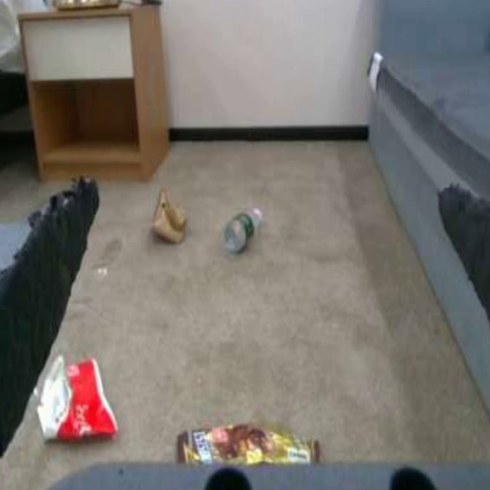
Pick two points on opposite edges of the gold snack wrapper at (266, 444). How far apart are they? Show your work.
Physical size ≈ 20.8 cm
Endpoints: (177, 444), (318, 444)
Apparent size = 318 - 177 = 141 px
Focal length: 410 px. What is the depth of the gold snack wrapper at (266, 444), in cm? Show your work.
Distance from the camera = focal length * physical size / apparent size = 410 * 20.8 / 141 = 60.5 cm
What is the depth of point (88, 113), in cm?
171.2
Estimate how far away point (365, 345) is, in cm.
77.1
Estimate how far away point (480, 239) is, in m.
0.104
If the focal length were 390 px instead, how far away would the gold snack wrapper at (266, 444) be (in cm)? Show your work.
Distance from the camera = focal length * physical size / apparent size = 390 * 20.8 / 141 = 57.5 cm
